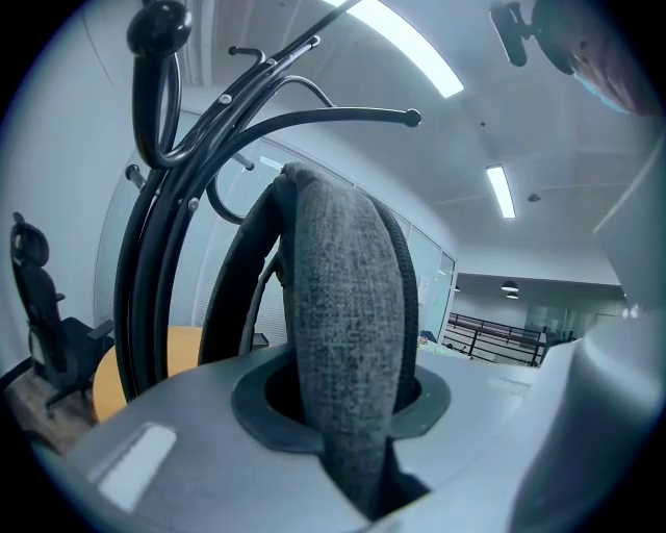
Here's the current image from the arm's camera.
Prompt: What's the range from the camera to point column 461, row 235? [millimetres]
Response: 3076 mm or so.

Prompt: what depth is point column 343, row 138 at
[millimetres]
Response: It's roughly 1546 mm from the lens.

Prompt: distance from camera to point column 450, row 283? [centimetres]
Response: Its depth is about 290.9 cm.

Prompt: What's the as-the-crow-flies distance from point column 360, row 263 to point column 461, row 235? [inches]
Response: roughly 168.5 in

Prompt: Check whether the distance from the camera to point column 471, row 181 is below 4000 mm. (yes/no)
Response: Yes

